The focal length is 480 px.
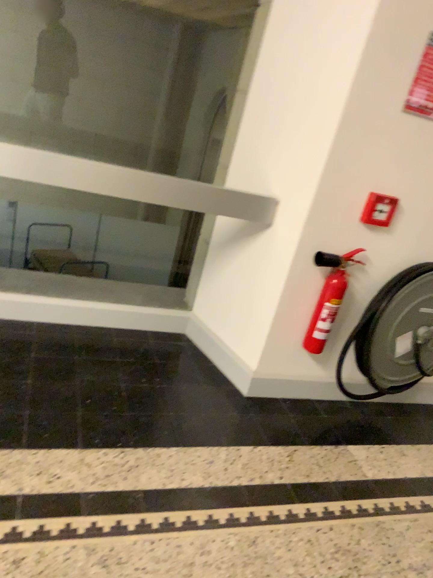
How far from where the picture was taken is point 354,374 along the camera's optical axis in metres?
2.58

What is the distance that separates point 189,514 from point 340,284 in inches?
45.8

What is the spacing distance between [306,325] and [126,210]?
1.09 m

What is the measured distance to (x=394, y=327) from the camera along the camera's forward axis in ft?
7.46

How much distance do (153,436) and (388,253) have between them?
137 centimetres

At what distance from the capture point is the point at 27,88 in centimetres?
207

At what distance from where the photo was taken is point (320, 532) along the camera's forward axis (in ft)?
5.71

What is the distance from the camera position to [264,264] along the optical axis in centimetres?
230

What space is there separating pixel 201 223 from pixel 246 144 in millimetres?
514

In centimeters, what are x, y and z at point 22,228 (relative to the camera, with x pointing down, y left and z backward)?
(-29, 97, -237)

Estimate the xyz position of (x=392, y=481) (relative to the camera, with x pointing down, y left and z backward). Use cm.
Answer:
(84, -76, -209)

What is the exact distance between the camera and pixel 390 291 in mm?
2156

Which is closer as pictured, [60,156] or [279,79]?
[60,156]

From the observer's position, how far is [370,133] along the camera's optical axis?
6.51 feet

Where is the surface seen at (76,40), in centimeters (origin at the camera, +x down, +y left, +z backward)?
(-106, 61, -206)

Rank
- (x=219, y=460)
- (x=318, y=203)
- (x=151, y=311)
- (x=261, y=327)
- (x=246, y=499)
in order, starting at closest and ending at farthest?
1. (x=246, y=499)
2. (x=219, y=460)
3. (x=318, y=203)
4. (x=261, y=327)
5. (x=151, y=311)

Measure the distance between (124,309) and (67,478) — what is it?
1.15m

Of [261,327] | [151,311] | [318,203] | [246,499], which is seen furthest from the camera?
[151,311]

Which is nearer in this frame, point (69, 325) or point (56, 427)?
point (56, 427)

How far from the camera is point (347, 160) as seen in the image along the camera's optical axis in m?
2.01

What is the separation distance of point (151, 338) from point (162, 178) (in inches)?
38.9

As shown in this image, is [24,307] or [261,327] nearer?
[261,327]

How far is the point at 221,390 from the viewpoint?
2396 mm
